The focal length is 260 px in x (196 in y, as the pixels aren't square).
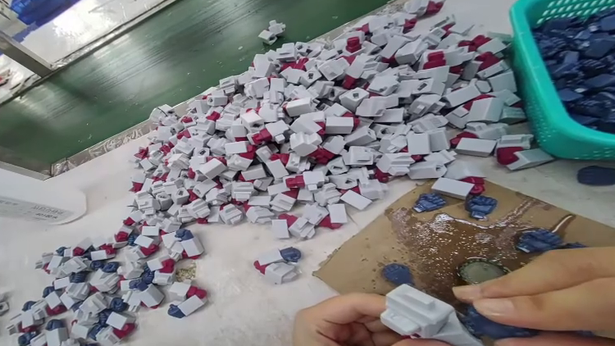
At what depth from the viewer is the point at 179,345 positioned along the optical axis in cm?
21.3

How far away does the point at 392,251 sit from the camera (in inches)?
9.70

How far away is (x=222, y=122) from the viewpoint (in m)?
0.286

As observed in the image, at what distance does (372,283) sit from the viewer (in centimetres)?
23.2

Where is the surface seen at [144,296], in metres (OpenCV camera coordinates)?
(-0.162, 0.167, 0.218)

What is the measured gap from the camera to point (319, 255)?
250mm

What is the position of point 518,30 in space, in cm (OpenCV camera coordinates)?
(16.0, -15.1, 28.1)

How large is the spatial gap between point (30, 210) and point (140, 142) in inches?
7.56

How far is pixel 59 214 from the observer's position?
0.268 meters

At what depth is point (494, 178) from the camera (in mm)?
275

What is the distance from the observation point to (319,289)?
234 mm

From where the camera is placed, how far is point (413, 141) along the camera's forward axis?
26.8cm

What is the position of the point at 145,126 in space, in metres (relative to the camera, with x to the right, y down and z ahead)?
(-0.253, -0.101, 0.366)

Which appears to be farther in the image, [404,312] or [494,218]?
[494,218]

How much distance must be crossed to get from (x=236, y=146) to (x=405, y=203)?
0.171m

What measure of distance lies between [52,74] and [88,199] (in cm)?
54.0

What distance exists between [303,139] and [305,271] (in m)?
0.159

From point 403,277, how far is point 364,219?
0.067 m

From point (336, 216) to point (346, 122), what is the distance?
116mm

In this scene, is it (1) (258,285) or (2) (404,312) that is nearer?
(2) (404,312)
